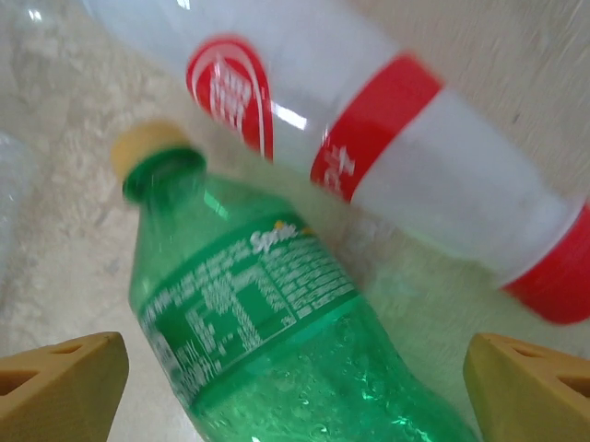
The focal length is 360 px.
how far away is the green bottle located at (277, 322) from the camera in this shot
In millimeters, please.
Its depth is about 81 mm.
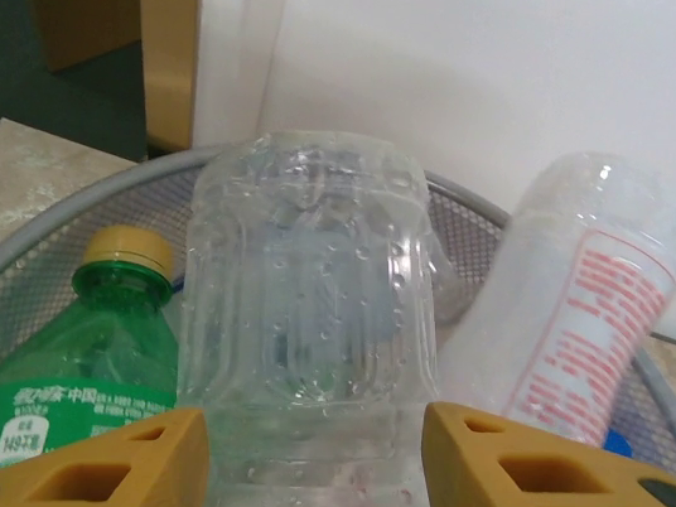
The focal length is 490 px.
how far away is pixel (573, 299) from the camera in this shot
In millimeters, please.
Its depth is about 138 mm.
